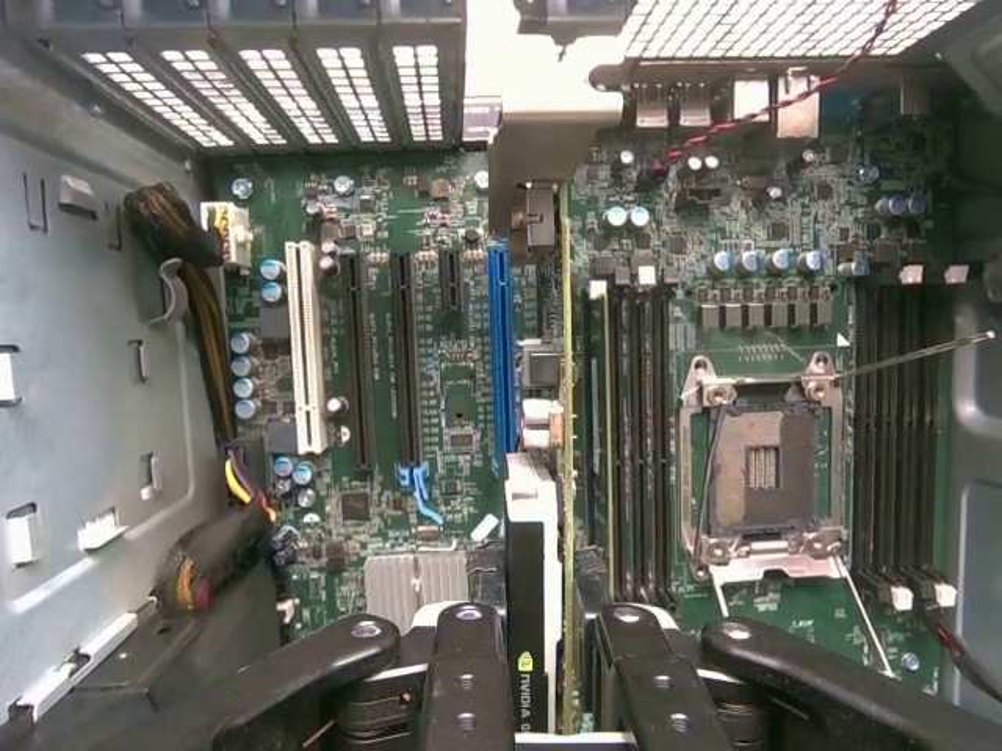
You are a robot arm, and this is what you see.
Give the depth of the vented slot covers at pixel 268,77 relative to the camera.
[a] 4.1 cm
[b] 8.6 cm
[c] 17.9 cm
[d] 37.4 cm
c
Give the depth of the motherboard at pixel 423,423 relative to the camera.
[a] 18.5 cm
[b] 26.9 cm
b
Give the depth of the bare CPU socket at pixel 769,470 relative to the camera.
[a] 27.9 cm
[b] 55.9 cm
[c] 14.0 cm
a
The bare CPU socket at pixel 769,470: how wide?
[a] 9.8 cm
[b] 4.9 cm
[c] 3.5 cm
[d] 6.9 cm
b
Estimate the real-world distance between the motherboard at pixel 423,423 and the vented slot covers at pixel 268,77.
[a] 24.5 cm
[b] 14.4 cm
[c] 8.5 cm
b
